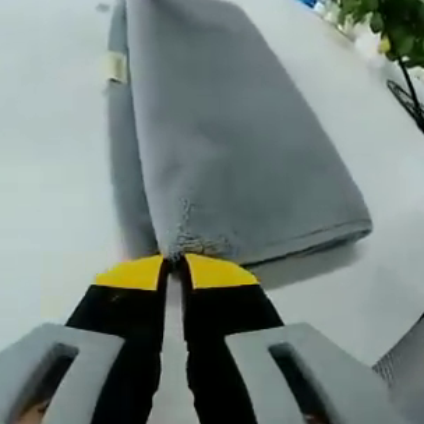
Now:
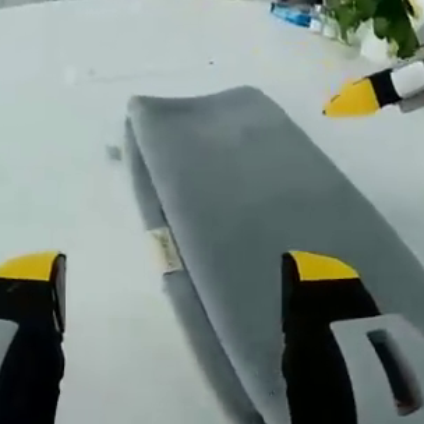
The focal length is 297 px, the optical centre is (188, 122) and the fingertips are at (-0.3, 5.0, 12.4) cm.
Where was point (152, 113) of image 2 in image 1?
[150, 6]
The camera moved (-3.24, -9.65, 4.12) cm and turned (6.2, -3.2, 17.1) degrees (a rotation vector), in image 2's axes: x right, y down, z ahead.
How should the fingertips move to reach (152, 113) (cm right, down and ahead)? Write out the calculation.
Match in image 1: (150, 6)
Lens distortion: too large to triangulate
Depth ≈ 31.8 cm
Right of the camera = (x − centre x) × depth ÷ focal length = (152 − 188) × 31.8 ÷ 297 = -3.9 cm
Down from the camera = (y − centre y) × depth ÷ focal length = (113 − 122) × 31.8 ÷ 297 = -1.0 cm
Offset = (right, down, depth) − fingertips = (-3.9, -1.0, 31.8) − (-0.3, 5.0, 12.4) = (-3.6, -6.0, 19.4) cm
Between the fingers? no
